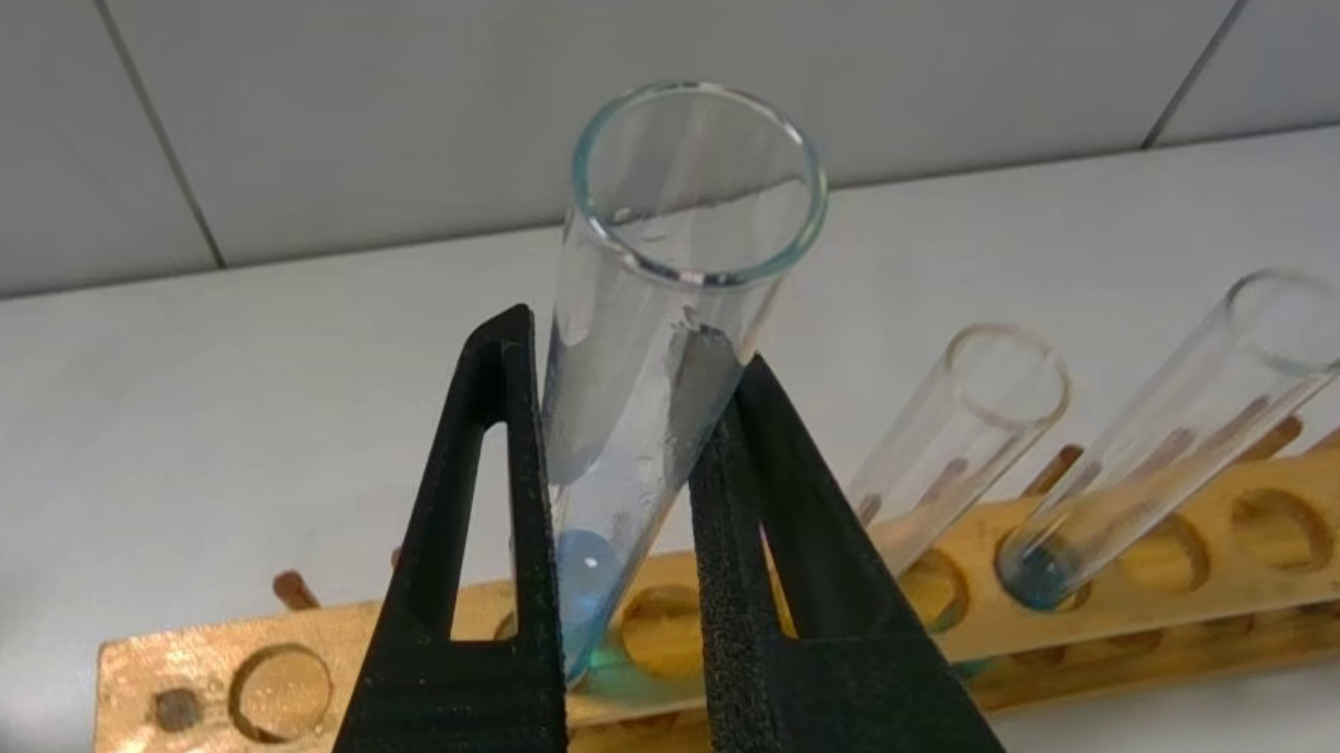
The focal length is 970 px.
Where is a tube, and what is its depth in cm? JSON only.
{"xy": [1276, 340], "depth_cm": 14.0}
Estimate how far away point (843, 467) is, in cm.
34.3
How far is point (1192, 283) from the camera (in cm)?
38.3
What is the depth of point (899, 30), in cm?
35.6
